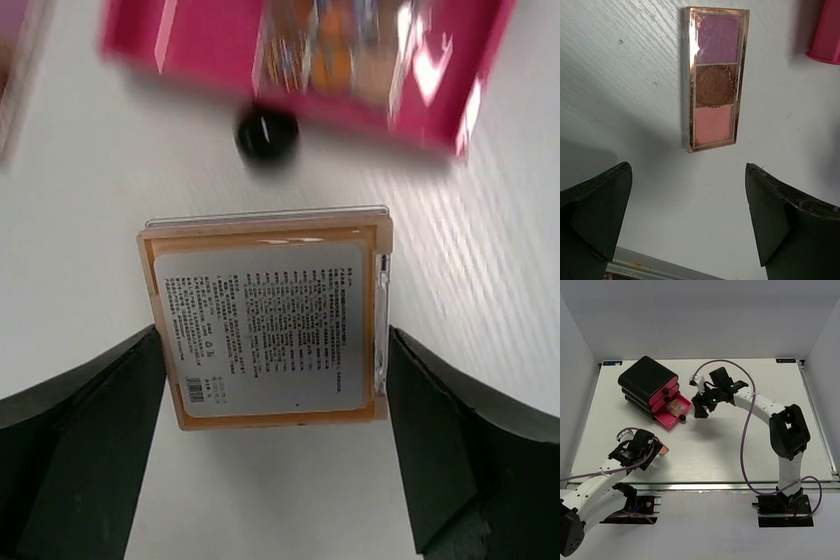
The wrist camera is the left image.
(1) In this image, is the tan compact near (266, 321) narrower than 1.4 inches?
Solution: no
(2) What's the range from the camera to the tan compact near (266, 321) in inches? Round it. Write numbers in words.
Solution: six inches
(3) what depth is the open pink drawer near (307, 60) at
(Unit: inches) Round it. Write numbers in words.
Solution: eight inches
